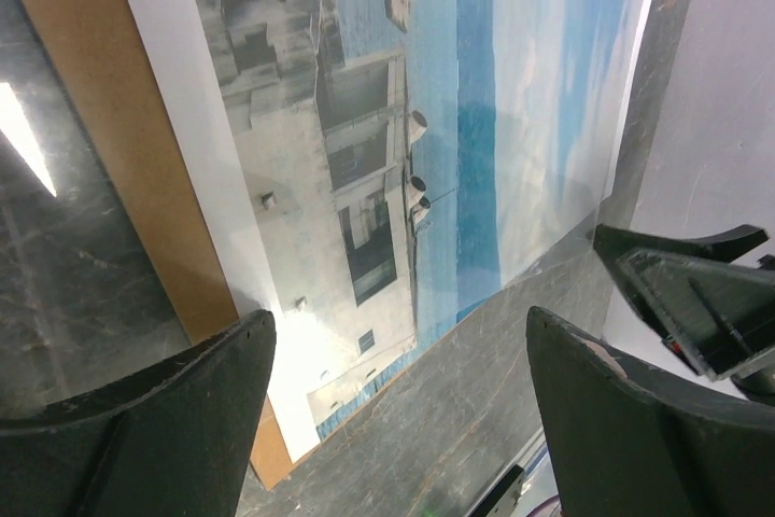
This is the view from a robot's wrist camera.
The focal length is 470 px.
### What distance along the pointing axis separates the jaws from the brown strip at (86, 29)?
approximately 0.017 m

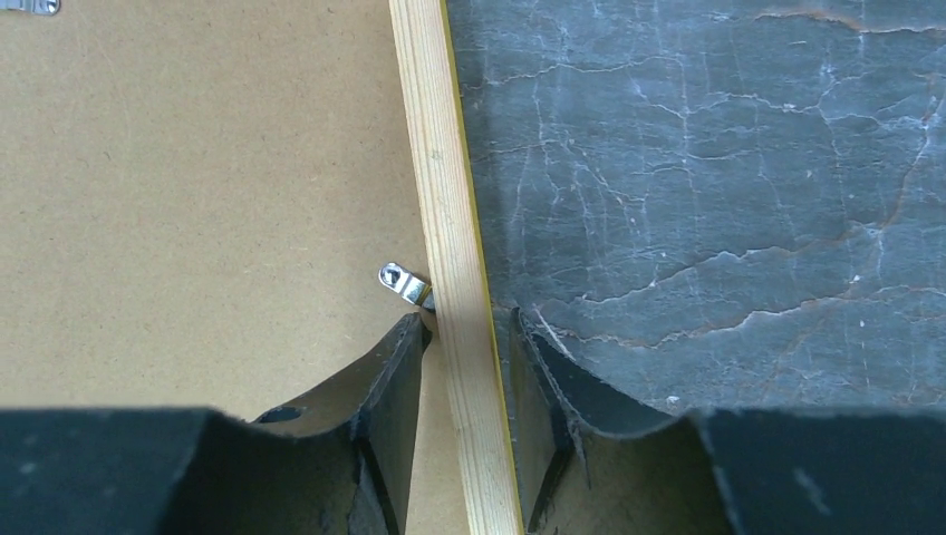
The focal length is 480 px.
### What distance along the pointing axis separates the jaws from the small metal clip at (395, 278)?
approximately 0.017 m

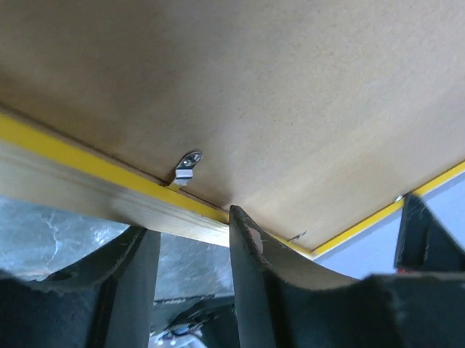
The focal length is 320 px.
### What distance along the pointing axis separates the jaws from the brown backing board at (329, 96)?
approximately 0.026 m

